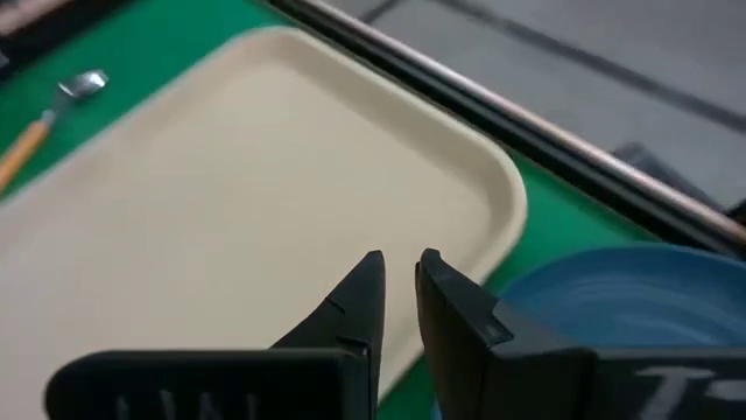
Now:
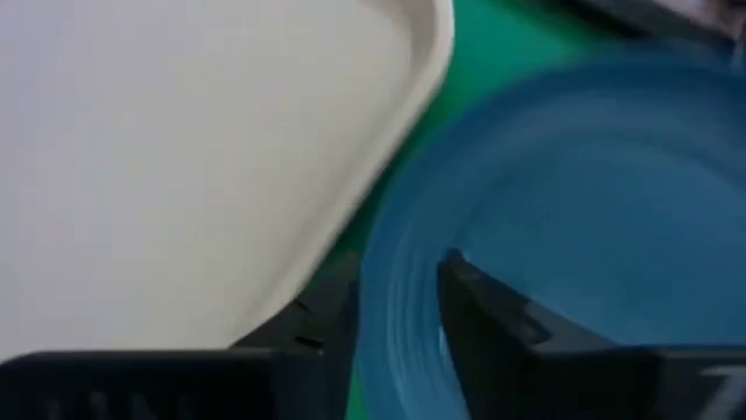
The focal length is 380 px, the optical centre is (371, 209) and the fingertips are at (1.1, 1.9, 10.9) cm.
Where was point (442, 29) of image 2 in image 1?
[517, 202]
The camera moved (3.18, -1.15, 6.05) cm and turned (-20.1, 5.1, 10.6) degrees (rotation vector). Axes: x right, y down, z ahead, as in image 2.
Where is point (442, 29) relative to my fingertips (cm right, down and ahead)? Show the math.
Same point in image 1: (517, 202)
Lens distortion: small
With the camera's turn undone = (517, 202) rotated by (20.1, -5.1, -10.6) degrees = (473, 39)
Parallax in x = 473 − 442 = 31 px
Pixels from centre = 473 − 371 = 102 px
Depth = (focal length × move right − pixels from centre × move ahead) / parallax = (380 × 3.18 − 102 × 6.05) / 31 = (1208.4 − 617.1) / 31 = 591.3 / 31 = 19.1 cm
Right of the camera = (x − centre x) × depth / focal length = (442 − 371) × 19.1 / 380 = 3.6 cm
Down from the camera = (y − centre y) × depth / focal length = (29 − 209) × 19.1 / 380 = -9.0 cm
From the fingertips = (right, down, depth) − fingertips = (3.6, -9.0, 19.1) − (1.1, 1.9, 10.9) = (2.5, -10.9, 8.2) cm
Between the fingers? no
